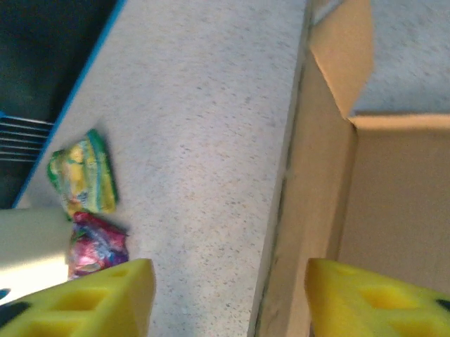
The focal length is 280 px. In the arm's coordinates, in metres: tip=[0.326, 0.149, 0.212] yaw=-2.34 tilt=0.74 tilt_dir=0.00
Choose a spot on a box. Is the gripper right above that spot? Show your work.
Box: at (366, 192)
Spot straight below the gripper: (340, 214)
Error right in the image ≈ 0.022 m
Error up in the image ≈ 0.020 m
Image right, in the arm's axes = (cos(yaw), sin(yaw)) = (cos(-2.34), sin(-2.34)) = (-0.696, -0.718)
Image up, in the arm's axes = (-sin(yaw), cos(yaw)) = (0.718, -0.696)
Move = error right * image right + error up * image up = 0.022 * (-0.696, -0.718) + 0.020 * (0.718, -0.696) = (-0.001, -0.030) m
Target = tip + move = (0.326, 0.149) + (-0.001, -0.030) = (0.325, 0.119) m
Distance to move = sqrt((-0.001)^2 + (-0.030)^2) = 0.030 m
Lined up (within 0.02 m)? 0.030 >= 0.02, so no
